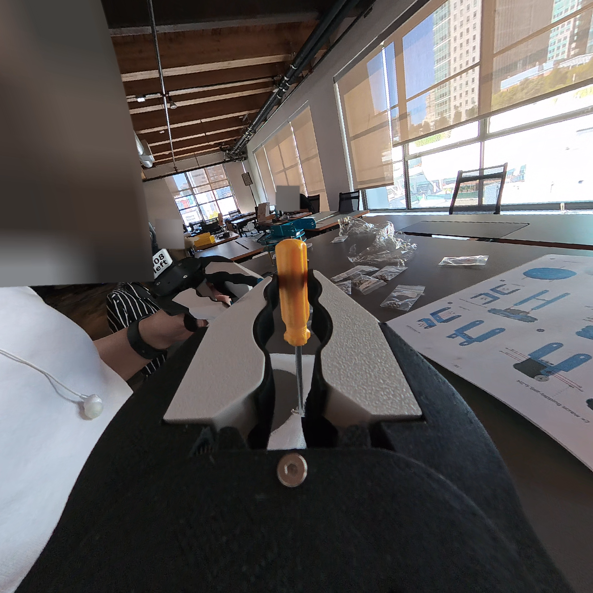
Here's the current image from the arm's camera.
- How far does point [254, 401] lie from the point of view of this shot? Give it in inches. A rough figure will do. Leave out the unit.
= 3
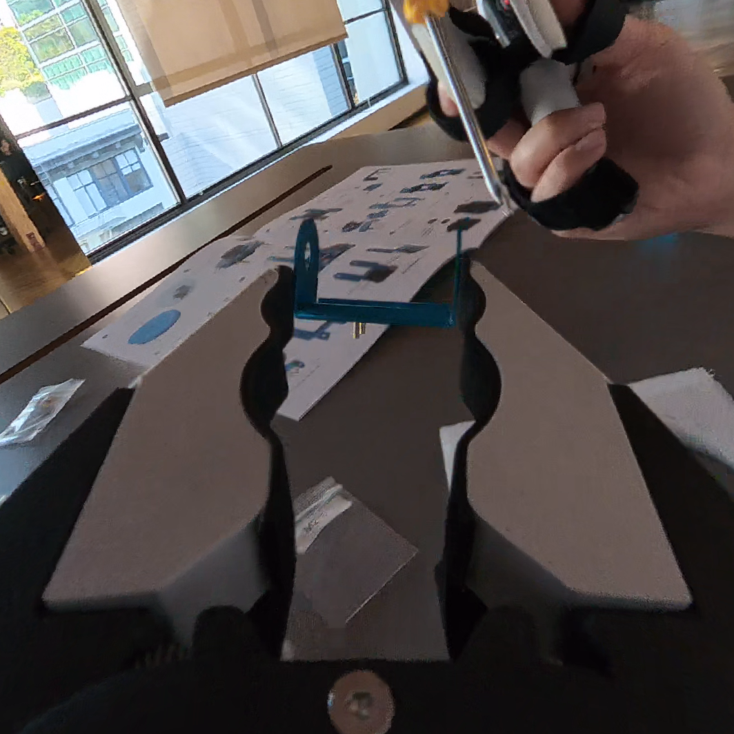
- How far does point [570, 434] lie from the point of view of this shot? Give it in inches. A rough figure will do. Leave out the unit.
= 3
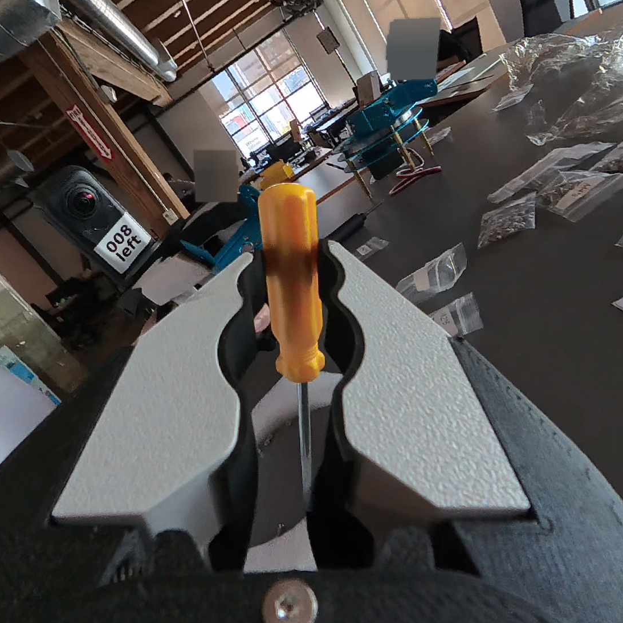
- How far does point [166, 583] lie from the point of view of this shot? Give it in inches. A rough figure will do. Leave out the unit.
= 2
